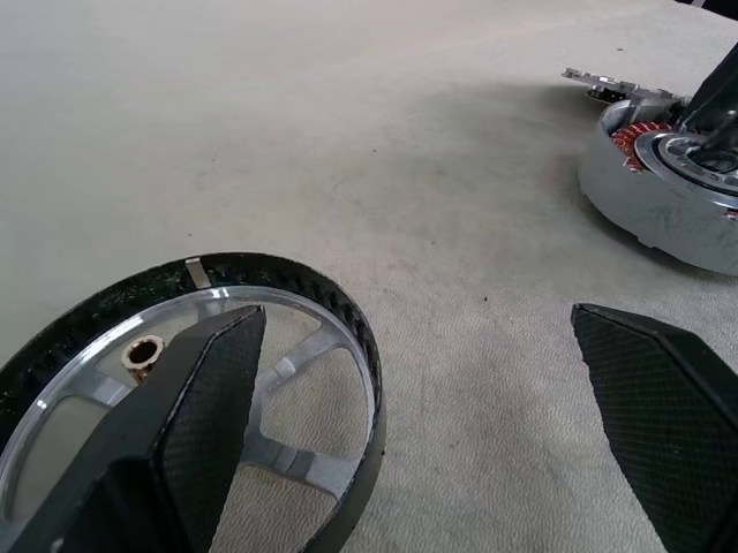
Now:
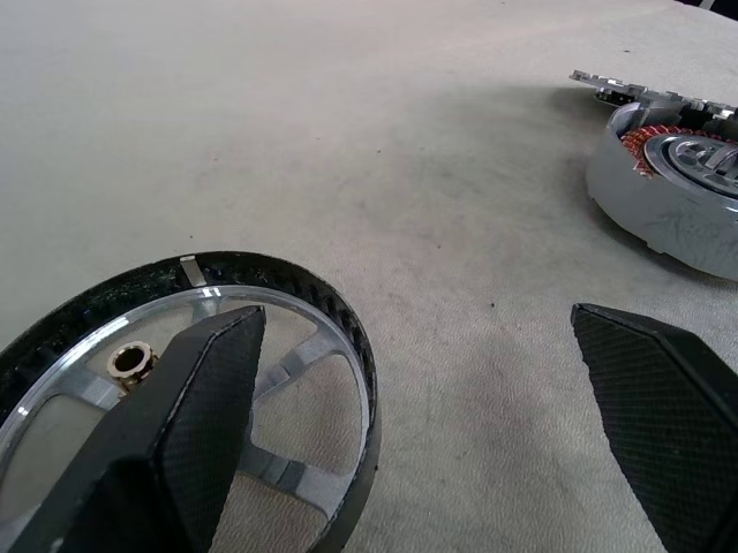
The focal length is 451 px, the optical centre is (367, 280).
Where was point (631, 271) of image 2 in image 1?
[622, 265]
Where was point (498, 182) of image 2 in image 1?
[492, 179]
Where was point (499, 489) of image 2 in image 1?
[491, 475]
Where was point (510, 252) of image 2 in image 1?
[503, 248]
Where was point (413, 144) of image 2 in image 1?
[408, 143]
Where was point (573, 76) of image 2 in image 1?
[566, 74]
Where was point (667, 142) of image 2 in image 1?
[657, 138]
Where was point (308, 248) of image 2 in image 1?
[305, 245]
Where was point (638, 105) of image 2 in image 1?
[629, 102]
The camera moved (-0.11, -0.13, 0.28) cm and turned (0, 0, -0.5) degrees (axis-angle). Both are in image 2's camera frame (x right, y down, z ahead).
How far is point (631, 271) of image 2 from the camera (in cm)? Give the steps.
Match in image 1: (622, 265)
Lens distortion: small
Without the rotation = (622, 265) rotated by (0, 0, 0.5) degrees = (622, 267)
Parallax in x = 622 - 631 = -9 px, too small to triangulate
Depth by eye: about 13.8 cm
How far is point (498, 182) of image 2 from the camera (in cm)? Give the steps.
Match in image 1: (492, 179)
Lens distortion: small
Without the rotation = (492, 179) rotated by (0, 0, 0.5) degrees = (493, 180)
Parallax in x = 493 - 498 = -5 px, too small to triangulate
Depth by eye: about 16.9 cm
